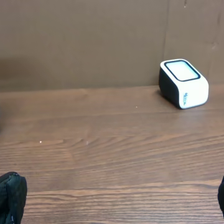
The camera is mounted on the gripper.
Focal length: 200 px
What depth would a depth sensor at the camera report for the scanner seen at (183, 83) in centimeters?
approx. 47.9 cm
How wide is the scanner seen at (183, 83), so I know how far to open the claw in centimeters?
approx. 12.3 cm
